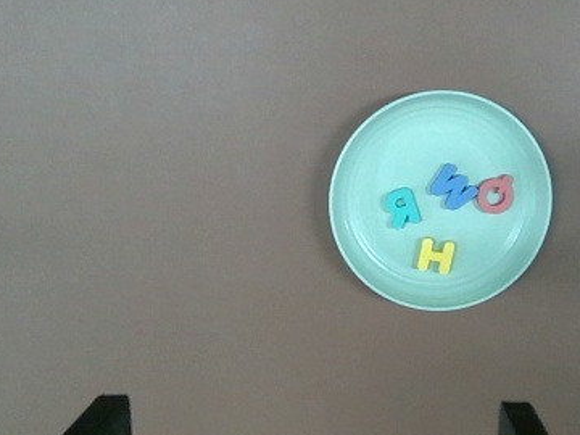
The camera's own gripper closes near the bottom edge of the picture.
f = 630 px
1. Distance the end effector must still advance to come level with the plate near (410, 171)?
The plate is 41.6 cm ahead.
2. Should the jaws be shifted right to match up with the plate?
yes
